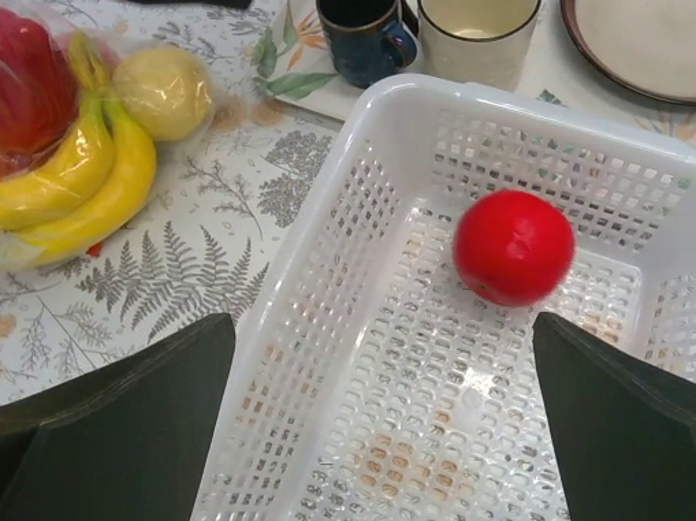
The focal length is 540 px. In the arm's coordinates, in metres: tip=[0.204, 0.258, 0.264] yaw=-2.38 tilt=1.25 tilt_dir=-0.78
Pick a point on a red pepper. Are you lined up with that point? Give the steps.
Red pepper: at (12, 90)
Going straight down, the gripper lands at: (417, 414)
Error right in the image ≈ -0.264 m
Error up in the image ≈ 0.197 m
Image right, in the arm's axes = (cos(yaw), sin(yaw)) = (cos(-2.38), sin(-2.38)) = (-0.724, -0.690)
Image up, in the arm's axes = (-sin(yaw), cos(yaw)) = (0.690, -0.724)
Move = error right × image right + error up × image up = -0.264 × (-0.724, -0.690) + 0.197 × (0.690, -0.724) = (0.327, 0.040) m
Target = tip + move = (0.204, 0.258) + (0.327, 0.040) = (0.531, 0.298) m
Length of the move = √(0.327² + 0.040²) = 0.329 m
Lined up (within 0.02 m)? 0.329 ≥ 0.02, so no
